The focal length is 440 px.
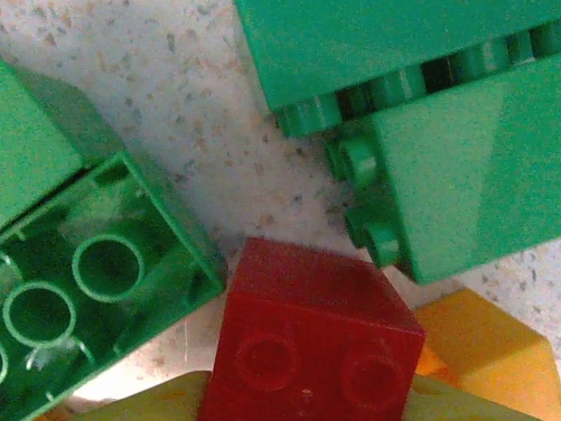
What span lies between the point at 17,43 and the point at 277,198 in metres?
0.065

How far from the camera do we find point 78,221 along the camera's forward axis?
0.090 m

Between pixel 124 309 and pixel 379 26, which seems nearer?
pixel 379 26

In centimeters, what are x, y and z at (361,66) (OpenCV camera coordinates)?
(1.3, -2.3, 7.1)

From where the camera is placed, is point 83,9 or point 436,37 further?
point 83,9

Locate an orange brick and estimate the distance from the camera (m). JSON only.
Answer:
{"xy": [494, 351], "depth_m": 0.084}

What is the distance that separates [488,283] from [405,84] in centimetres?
6.5

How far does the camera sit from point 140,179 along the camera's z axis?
77 mm

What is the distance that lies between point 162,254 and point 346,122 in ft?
0.148

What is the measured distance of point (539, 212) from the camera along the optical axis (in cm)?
7.7

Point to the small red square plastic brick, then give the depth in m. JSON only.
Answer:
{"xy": [308, 380], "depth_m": 0.070}

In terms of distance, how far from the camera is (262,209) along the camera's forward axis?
104mm

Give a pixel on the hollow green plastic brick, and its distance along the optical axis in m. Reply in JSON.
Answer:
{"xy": [40, 296], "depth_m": 0.085}

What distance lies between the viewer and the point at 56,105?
0.074 metres

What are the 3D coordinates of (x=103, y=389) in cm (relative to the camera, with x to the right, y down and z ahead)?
(-4.4, 4.4, 10.7)

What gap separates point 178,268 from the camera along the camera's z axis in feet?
0.299

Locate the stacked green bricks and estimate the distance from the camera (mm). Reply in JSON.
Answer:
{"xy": [455, 127], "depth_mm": 73}

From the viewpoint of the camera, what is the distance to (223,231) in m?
0.104

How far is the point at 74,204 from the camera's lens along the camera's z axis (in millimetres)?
85

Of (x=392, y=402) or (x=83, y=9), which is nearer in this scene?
(x=392, y=402)
